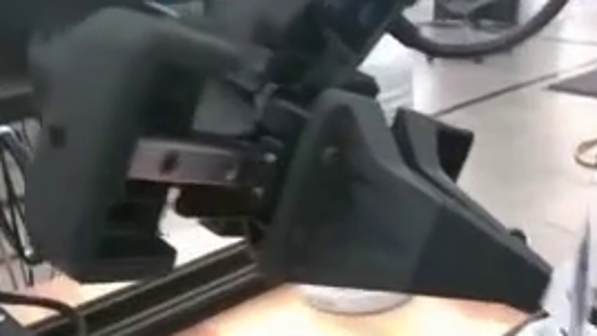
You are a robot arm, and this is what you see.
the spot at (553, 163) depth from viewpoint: 133.2 inches.
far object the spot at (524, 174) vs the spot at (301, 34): The spot at (524, 174).
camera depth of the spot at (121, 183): 6.9 inches.
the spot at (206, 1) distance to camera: 10.1 inches.
